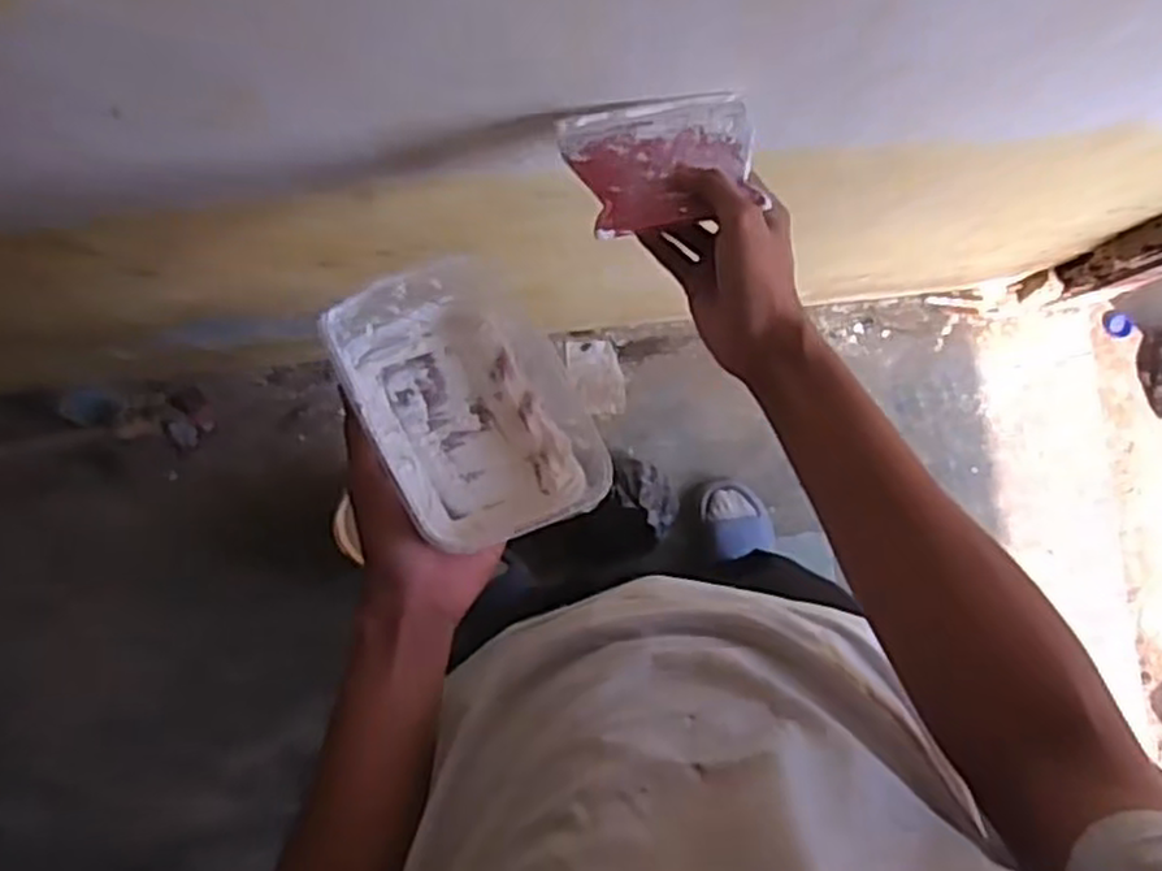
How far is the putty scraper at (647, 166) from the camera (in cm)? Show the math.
Edge pixels: (563, 160), (751, 127)
Actual span ~ 11.9 cm
Span in the image = sqrt((751 - 563)**2 + (160 - 127)**2) = 191 px
Focal length ~ 920 px
Depth = focal length * actual span / span in the image = 920 * 11.9 / 191 = 57.3 cm
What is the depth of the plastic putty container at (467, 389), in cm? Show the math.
Edge pixels: (399, 273), (532, 533)
Actual span ~ 17.5 cm
Span in the image = sqrt((532 - 399)**2 + (533 - 273)**2) = 292 px
Depth = focal length * actual span / span in the image = 920 * 17.5 / 292 = 55.1 cm
